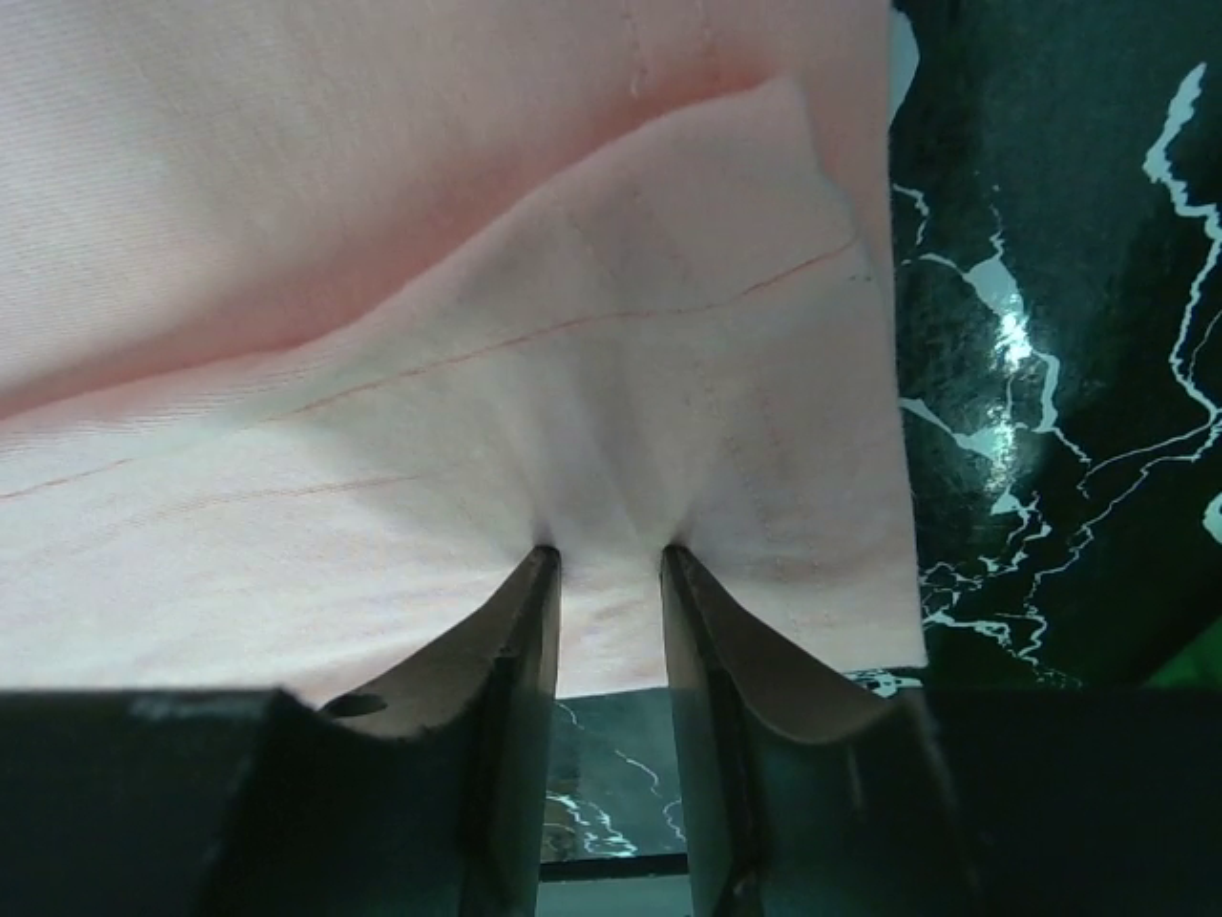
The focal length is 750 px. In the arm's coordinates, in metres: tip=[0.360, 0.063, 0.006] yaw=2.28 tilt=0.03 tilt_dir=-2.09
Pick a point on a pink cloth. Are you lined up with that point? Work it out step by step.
Pink cloth: pixel (392, 295)
Going straight down, the gripper lands at: (609, 564)
Error right in the picture ≈ -0.028 m
Error up in the picture ≈ 0.066 m
Picture right, in the arm's axes = (cos(yaw), sin(yaw)) = (cos(2.28), sin(2.28)) = (-0.651, 0.759)
Picture up, in the arm's axes = (-sin(yaw), cos(yaw)) = (-0.759, -0.651)
Move = error right × picture right + error up × picture up = -0.028 × (-0.651, 0.759) + 0.066 × (-0.759, -0.651) = (-0.032, -0.064) m
Goal = tip + move = (0.360, 0.063) + (-0.032, -0.064) = (0.328, -0.001) m
Length of the move = √((-0.032)² + (-0.064)²) = 0.072 m
Lined up (within 0.02 m)? 0.072 ≥ 0.02, so no
